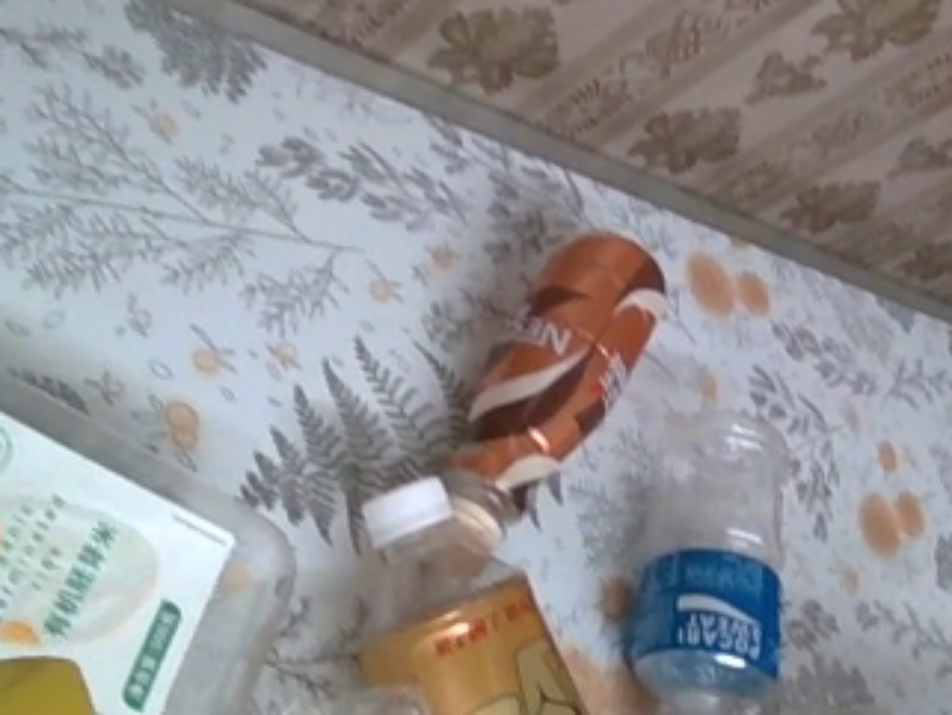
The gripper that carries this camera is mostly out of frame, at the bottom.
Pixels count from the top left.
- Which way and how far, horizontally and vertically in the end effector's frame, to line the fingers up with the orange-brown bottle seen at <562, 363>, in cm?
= left by 3.8, then down by 16.6
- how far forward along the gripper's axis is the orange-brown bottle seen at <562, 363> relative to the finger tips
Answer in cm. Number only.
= 34.5
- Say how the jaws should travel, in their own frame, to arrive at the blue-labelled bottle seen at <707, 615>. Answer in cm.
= right by 2.2, then down by 26.4, then forward by 30.5
